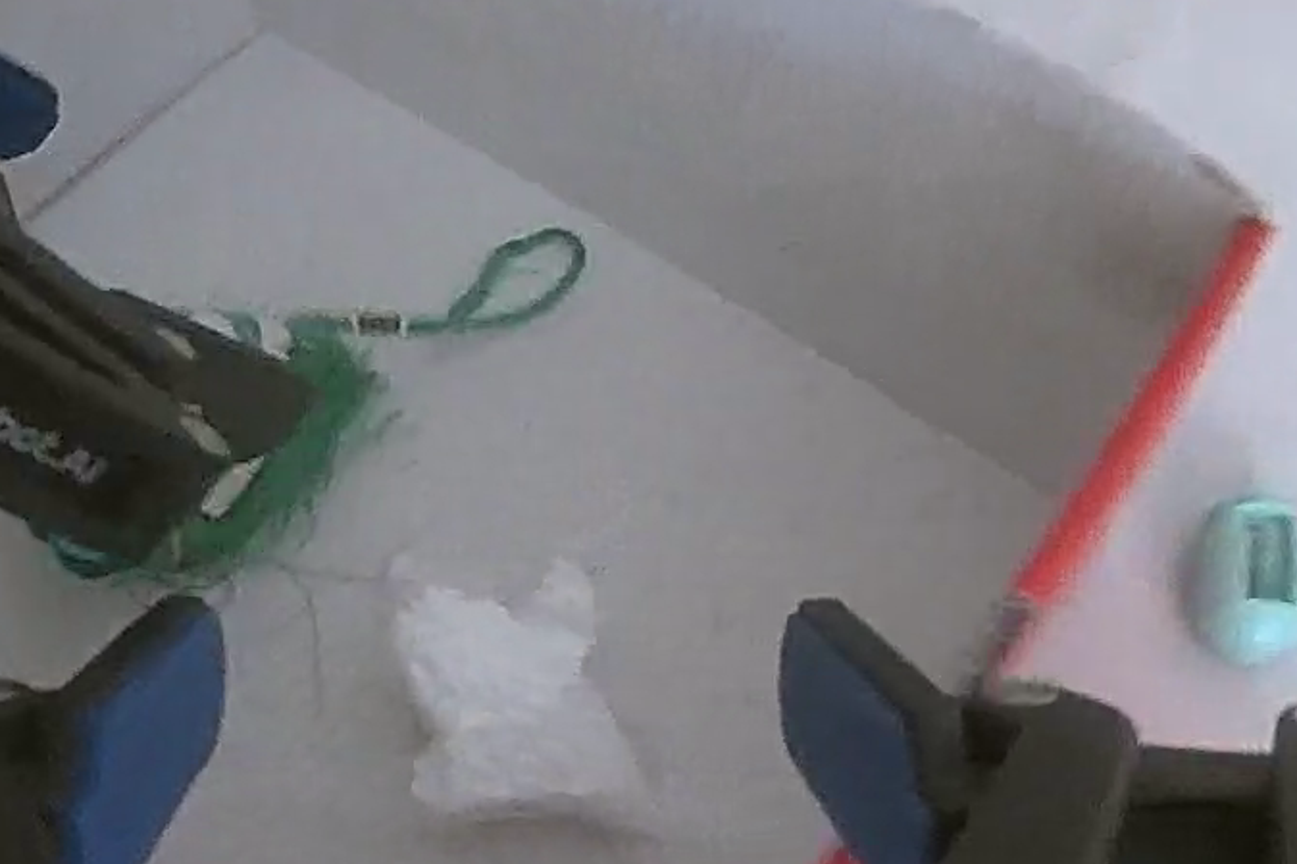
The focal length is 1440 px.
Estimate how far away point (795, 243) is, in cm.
32.3
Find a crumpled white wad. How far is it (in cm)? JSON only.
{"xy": [524, 707], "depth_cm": 26.9}
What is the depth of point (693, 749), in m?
0.280
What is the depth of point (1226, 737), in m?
0.277
